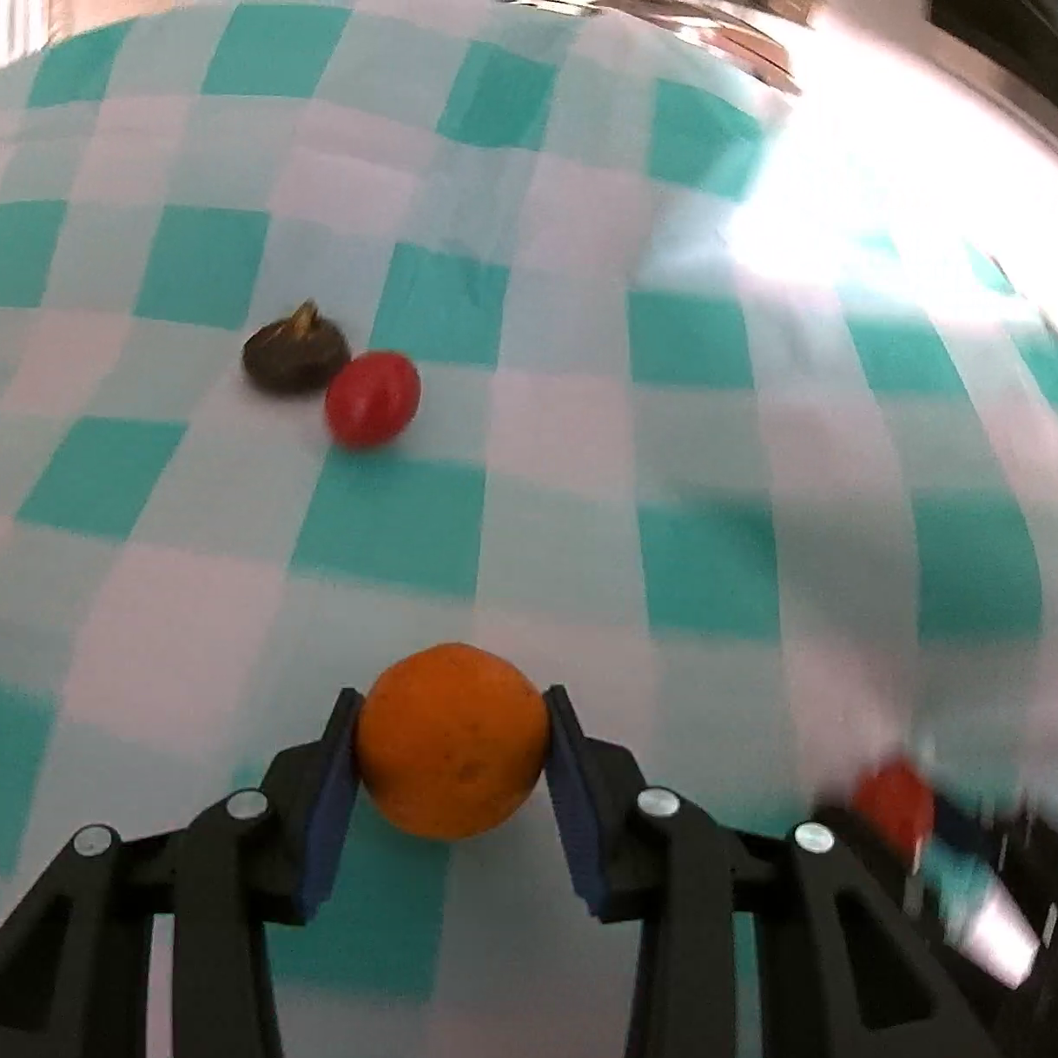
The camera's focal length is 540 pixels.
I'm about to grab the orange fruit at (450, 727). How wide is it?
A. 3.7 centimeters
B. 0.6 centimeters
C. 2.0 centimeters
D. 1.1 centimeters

A

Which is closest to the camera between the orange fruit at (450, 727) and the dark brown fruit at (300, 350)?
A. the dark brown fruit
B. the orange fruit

B

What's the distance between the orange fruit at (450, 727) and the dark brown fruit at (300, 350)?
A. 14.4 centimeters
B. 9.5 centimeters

A

